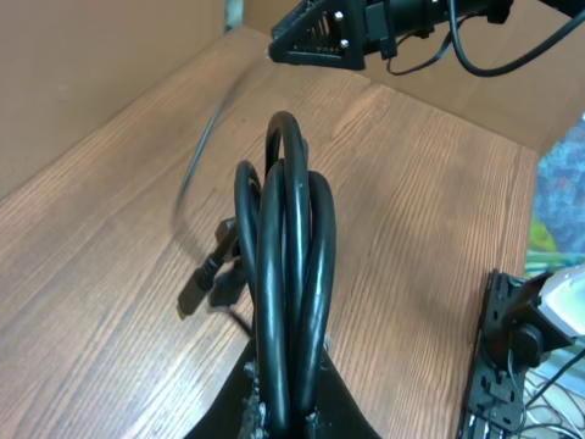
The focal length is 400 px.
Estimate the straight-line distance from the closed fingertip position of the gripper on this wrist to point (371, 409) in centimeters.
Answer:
48.7

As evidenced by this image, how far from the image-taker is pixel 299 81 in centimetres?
92.4

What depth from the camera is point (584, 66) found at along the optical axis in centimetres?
75.9

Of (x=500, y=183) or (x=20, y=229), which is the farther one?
(x=500, y=183)

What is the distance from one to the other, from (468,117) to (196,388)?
0.828m

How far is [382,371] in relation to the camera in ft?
1.809

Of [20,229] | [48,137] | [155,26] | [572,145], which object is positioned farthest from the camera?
[572,145]

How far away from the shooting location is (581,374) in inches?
55.85

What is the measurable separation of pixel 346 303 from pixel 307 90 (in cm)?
52.1

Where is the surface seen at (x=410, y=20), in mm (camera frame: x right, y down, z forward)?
(100, -170, 335)

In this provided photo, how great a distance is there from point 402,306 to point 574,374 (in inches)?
50.16

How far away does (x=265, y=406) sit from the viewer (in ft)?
0.241

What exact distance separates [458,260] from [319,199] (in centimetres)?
66.2

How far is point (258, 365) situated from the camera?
0.255ft

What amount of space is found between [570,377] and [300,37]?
66.89 inches

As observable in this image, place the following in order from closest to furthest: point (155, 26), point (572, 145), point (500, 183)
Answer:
point (155, 26), point (500, 183), point (572, 145)

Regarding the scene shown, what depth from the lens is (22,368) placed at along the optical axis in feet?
1.579

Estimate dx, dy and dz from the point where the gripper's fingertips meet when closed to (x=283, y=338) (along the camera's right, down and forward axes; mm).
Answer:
(-1, -10, -16)

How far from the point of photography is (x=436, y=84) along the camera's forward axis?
0.913 meters

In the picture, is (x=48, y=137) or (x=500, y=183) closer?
(x=48, y=137)

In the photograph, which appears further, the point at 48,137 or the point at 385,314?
the point at 48,137

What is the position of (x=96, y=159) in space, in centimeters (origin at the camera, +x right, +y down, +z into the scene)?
(-34.3, -10.6, 69.2)

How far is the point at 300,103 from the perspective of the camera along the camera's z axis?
875 millimetres

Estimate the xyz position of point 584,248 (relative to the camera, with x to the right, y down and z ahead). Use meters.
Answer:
(0.791, 0.078, 1.060)

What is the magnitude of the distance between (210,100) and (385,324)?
0.567 metres

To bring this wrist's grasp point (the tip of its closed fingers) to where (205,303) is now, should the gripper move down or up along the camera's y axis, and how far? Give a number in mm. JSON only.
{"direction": "down", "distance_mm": 86}

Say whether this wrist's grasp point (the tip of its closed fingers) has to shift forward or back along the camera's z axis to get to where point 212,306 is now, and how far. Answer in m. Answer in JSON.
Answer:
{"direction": "forward", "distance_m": 0.469}
